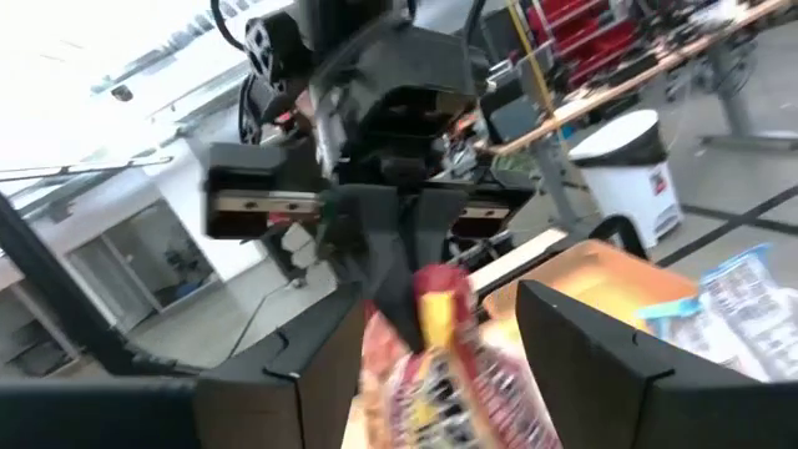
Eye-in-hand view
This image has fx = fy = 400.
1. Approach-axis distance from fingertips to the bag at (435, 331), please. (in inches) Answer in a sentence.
The fingertips would draw even with the bag at (435, 331) after a forward move of 1.2 inches.
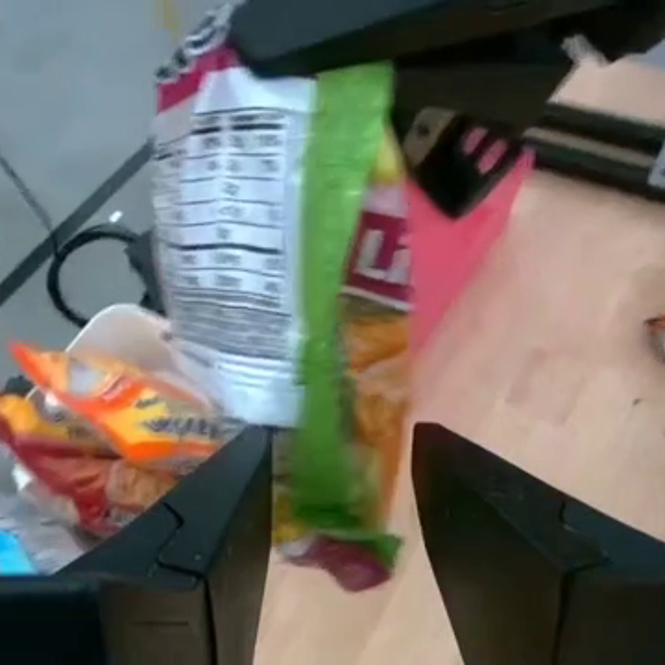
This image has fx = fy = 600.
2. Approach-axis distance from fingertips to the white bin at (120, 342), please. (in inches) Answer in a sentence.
The fingertips would draw even with the white bin at (120, 342) after a forward move of 12.4 inches.
